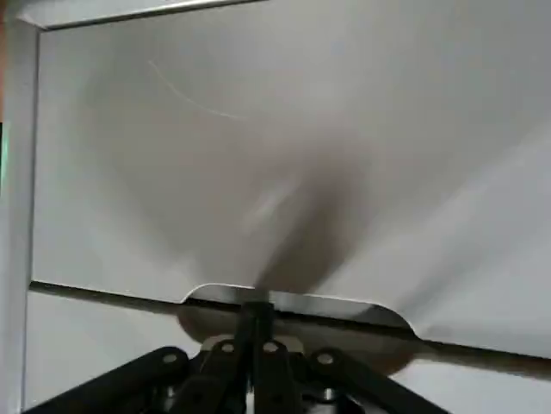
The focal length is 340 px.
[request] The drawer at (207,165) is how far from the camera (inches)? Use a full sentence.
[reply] The image puts the drawer at (207,165) at a depth of 6.4 in.
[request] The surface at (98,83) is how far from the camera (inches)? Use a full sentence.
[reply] The scene depth at the surface at (98,83) is 7.1 in.
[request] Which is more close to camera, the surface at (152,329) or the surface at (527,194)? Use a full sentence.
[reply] Between the surface at (527,194) and the surface at (152,329), the nearer to the camera turns out to be the surface at (527,194).
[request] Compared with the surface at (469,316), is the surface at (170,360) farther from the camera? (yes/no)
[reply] No.
